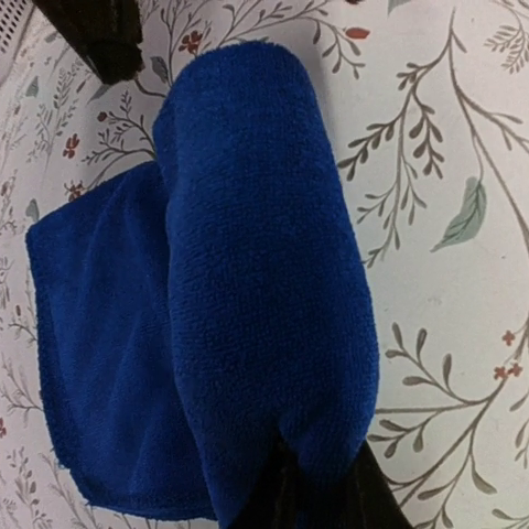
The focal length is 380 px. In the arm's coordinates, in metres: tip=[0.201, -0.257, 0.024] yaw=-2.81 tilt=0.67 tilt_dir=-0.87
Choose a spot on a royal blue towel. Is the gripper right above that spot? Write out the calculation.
Royal blue towel: at (204, 303)
Going straight down, the gripper lands at: (321, 449)
Gap right in the picture ≈ -0.019 m
Gap up in the picture ≈ 0.039 m
Picture right, in the arm's axes = (cos(yaw), sin(yaw)) = (cos(-2.81), sin(-2.81)) = (-0.946, -0.326)
Picture up, in the arm's axes = (-sin(yaw), cos(yaw)) = (0.326, -0.946)
Move = gap right × picture right + gap up × picture up = -0.019 × (-0.946, -0.326) + 0.039 × (0.326, -0.946) = (0.031, -0.031) m
Goal = tip + move = (0.201, -0.257) + (0.031, -0.031) = (0.232, -0.288) m
Distance to move = √(0.031² + (-0.031)²) = 0.044 m
Lined up (within 0.02 m)? 0.044 ≥ 0.02, so no
